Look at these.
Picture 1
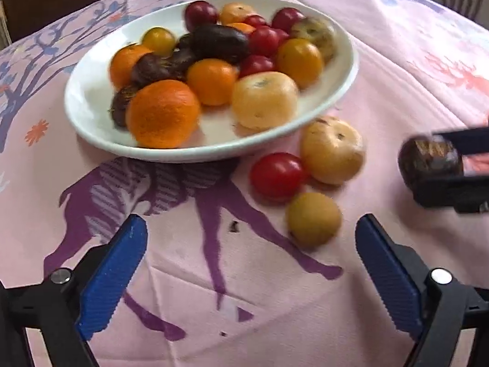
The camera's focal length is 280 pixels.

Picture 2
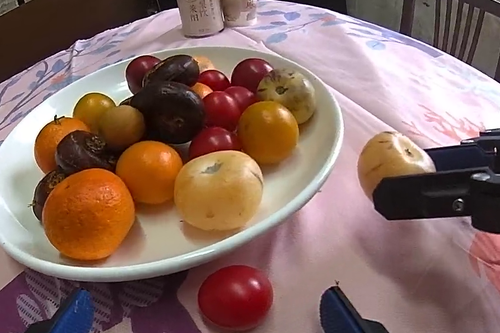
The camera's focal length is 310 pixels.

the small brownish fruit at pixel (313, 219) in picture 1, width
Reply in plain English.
Close to 0.028 m.
